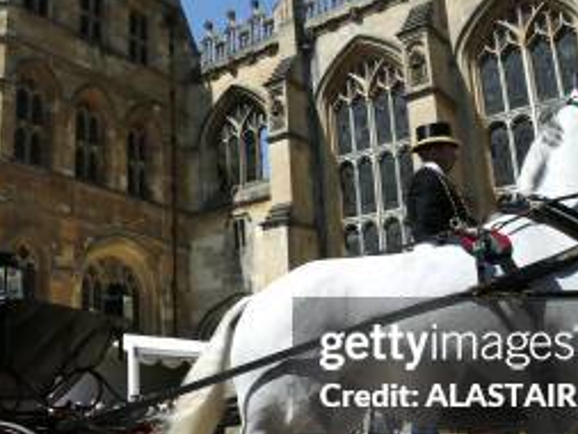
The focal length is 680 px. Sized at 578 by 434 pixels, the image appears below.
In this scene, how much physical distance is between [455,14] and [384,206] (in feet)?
16.9

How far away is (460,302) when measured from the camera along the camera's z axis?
3547mm

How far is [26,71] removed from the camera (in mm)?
16955

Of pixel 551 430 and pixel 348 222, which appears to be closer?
pixel 551 430

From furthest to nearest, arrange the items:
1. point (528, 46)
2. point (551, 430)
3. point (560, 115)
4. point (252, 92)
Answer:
point (252, 92) → point (528, 46) → point (560, 115) → point (551, 430)

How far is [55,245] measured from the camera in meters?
16.2

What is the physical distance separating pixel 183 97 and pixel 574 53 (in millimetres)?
11419

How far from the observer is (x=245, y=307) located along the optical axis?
4.04 m

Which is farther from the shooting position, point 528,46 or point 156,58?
point 156,58

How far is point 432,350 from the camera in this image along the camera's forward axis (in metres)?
3.62

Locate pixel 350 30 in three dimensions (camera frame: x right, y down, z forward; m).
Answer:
(1.61, -5.27, 19.87)

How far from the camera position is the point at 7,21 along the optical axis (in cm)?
1642

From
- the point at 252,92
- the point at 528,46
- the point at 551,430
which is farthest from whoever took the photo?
the point at 252,92

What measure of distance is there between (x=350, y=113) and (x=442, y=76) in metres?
3.23

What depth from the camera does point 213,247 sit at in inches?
812

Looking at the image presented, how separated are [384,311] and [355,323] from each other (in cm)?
16

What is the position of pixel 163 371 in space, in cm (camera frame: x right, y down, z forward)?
(-276, 335, 1457)

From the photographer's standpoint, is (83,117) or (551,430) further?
(83,117)

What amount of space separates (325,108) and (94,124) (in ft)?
21.9

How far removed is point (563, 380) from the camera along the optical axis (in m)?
3.52

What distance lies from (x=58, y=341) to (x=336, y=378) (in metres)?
1.83

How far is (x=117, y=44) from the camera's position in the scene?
20327 mm

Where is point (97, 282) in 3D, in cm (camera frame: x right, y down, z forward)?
(-518, 175, 1774)
